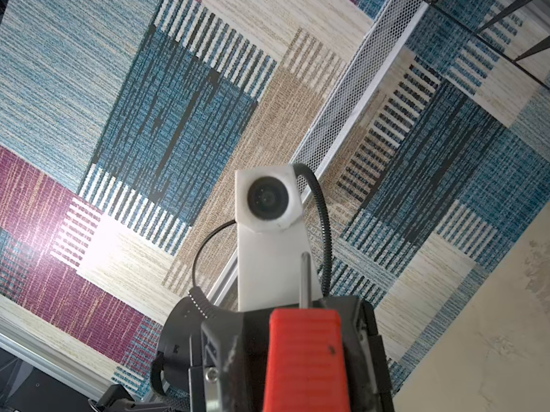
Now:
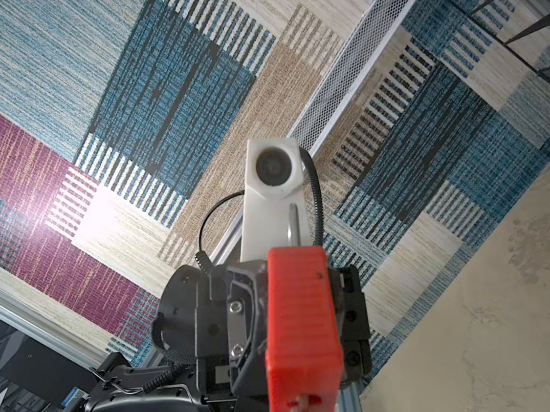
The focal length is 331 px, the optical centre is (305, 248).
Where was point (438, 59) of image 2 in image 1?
[444, 77]
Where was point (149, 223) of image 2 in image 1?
[153, 251]
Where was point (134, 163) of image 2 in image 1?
[137, 192]
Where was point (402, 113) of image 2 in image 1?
[408, 133]
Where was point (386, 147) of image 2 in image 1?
[392, 168]
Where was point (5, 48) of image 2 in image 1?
[9, 83]
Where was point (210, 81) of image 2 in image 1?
[212, 108]
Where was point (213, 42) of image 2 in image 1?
[214, 69]
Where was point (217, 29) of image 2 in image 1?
[217, 56]
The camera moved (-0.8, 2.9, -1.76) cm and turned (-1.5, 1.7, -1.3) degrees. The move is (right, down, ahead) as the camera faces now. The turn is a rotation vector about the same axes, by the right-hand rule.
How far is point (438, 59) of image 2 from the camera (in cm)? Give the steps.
Match in image 1: (444, 77)
Lens distortion: small, but non-square pixels can throw off triangulation
Estimated depth ≈ 59.2 cm
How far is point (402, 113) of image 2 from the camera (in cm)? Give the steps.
Match in image 1: (408, 133)
Lens distortion: small, but non-square pixels can throw off triangulation
Estimated depth ≈ 61.5 cm
